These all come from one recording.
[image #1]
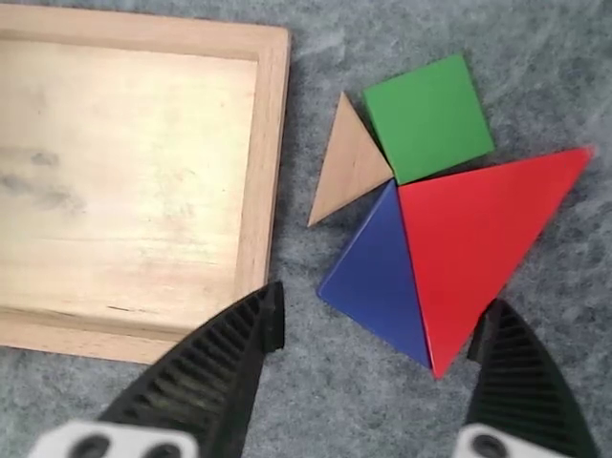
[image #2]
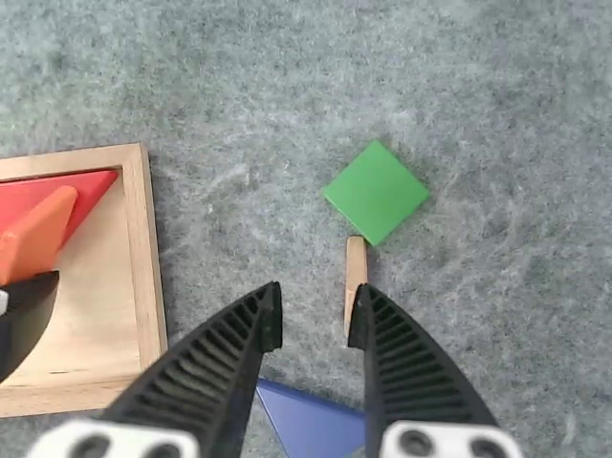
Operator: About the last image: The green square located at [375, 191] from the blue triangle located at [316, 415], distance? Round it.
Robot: About 11 centimeters
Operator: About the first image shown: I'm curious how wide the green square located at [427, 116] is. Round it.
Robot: About 4 centimeters
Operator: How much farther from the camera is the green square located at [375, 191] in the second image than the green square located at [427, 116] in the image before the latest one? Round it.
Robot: 5 centimeters
